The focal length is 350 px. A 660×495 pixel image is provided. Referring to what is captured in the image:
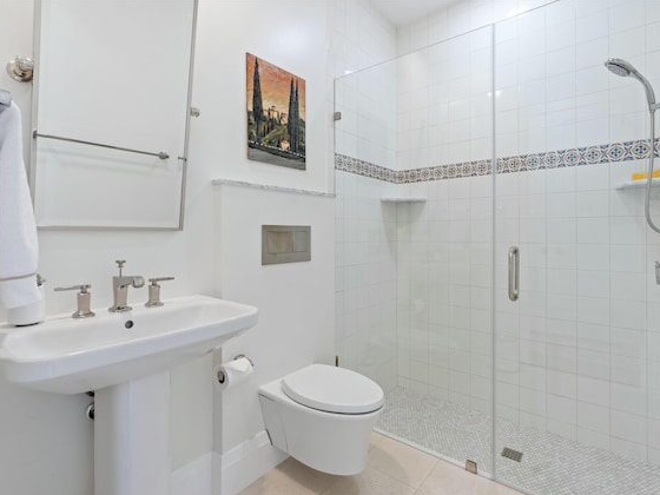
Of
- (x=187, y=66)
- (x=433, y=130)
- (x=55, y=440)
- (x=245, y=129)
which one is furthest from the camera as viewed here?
(x=433, y=130)

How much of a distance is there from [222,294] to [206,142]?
648 millimetres

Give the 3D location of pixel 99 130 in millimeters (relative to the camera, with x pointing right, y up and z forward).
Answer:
(-767, 390, 1188)

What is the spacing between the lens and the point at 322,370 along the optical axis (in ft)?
5.79

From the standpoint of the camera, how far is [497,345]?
5.91 ft

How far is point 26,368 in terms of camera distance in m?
0.74

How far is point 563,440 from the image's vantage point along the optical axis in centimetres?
177

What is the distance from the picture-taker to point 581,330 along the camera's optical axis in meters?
1.71

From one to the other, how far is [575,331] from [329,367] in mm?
1231

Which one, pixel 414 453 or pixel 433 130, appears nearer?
pixel 414 453

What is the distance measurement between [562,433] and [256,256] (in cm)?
179

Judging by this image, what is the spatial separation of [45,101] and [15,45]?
17cm

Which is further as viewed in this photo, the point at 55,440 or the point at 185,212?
the point at 185,212

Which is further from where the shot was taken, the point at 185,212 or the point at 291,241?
the point at 291,241

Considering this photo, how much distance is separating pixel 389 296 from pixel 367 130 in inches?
42.6

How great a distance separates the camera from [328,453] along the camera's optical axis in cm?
142

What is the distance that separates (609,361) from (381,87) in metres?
1.94

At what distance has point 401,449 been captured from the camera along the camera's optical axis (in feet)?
6.00

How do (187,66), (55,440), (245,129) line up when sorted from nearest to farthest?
(55,440), (187,66), (245,129)

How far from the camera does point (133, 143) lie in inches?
50.3

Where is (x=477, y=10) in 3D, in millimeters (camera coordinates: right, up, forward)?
(966, 1550, 2306)

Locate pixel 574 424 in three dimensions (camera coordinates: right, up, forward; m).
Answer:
(1.24, -0.90, 1.78)

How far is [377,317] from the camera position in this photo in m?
2.28
